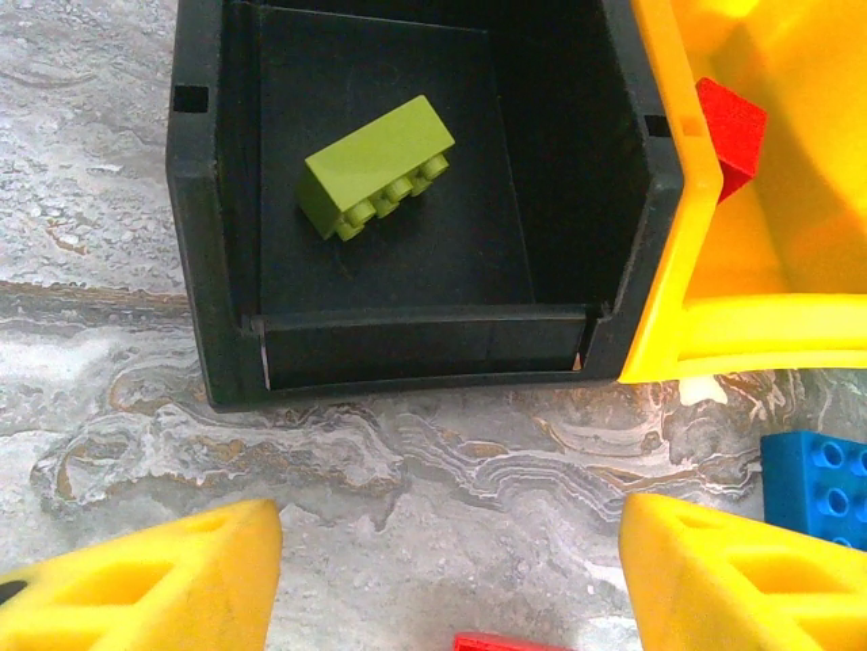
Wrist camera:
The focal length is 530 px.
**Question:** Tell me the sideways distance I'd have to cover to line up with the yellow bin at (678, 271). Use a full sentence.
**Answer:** The sideways correction needed to align the end effector with the yellow bin at (678, 271) is 6.4 cm to the right.

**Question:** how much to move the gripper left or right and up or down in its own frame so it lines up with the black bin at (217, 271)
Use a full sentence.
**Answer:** The in-plane displacement from the gripper axis to the black bin at (217, 271) amounts to 5.1 cm to the left and 3.2 cm up.

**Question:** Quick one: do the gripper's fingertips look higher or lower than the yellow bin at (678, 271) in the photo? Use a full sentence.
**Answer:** The gripper's fingertips are lower in the photo.

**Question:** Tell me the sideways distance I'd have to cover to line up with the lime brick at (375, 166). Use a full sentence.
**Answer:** The sideways correction needed to align the end effector with the lime brick at (375, 166) is 2.3 cm to the left.

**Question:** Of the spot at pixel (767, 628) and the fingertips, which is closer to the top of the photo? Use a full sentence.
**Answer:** The fingertips are closer to the top edge than the spot at pixel (767, 628).

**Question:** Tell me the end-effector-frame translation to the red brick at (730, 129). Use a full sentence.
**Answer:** The hand-frame displacement from the fingertips to the red brick at (730, 129) is 11.2 cm to the right, 5.2 cm up and 15.4 cm forward.

